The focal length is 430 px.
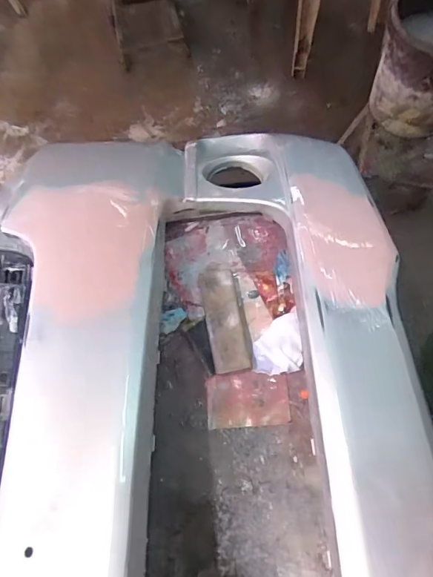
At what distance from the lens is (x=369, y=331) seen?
1.490 ft

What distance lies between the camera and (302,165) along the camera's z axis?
67.3cm

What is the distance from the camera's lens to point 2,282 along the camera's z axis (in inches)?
22.62

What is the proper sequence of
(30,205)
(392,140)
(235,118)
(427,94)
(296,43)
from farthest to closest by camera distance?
(235,118), (296,43), (392,140), (427,94), (30,205)

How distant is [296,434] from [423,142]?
0.784 meters

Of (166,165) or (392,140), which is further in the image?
(392,140)

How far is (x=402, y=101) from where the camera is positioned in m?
0.915

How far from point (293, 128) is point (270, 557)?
1.459m

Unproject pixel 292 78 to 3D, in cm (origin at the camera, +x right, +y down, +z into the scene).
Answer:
(28.8, -79.6, 162.1)

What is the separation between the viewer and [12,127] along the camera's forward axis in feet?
5.292

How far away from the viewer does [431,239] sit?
1.348 metres

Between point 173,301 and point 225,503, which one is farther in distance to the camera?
point 173,301

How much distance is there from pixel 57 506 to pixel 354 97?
1.508 metres

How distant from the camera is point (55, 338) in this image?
18.31 inches

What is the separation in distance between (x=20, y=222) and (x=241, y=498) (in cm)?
44.1

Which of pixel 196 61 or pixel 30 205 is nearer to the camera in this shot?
pixel 30 205

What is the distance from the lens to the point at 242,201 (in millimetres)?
611

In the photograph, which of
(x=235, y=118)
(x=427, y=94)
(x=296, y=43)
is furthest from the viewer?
(x=235, y=118)

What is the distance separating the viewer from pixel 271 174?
26.05 inches

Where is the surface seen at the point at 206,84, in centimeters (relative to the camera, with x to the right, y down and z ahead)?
(-4.0, -81.9, 172.2)

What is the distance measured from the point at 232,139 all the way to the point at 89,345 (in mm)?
487

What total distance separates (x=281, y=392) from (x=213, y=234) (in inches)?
9.64

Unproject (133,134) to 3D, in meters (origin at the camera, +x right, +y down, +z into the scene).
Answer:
(-0.316, -0.589, 1.637)
